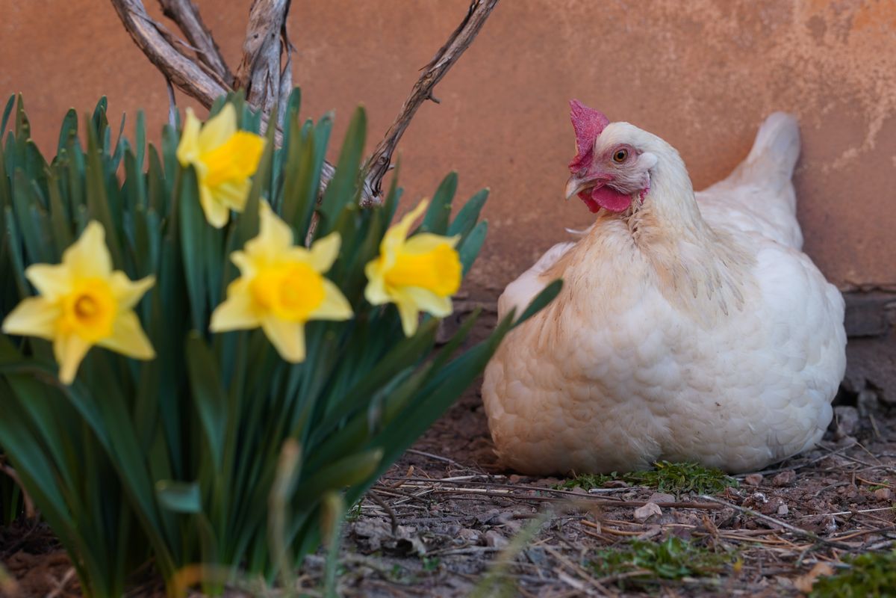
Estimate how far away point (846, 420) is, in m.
3.63
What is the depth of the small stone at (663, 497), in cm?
260.7
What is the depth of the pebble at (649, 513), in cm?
247.5
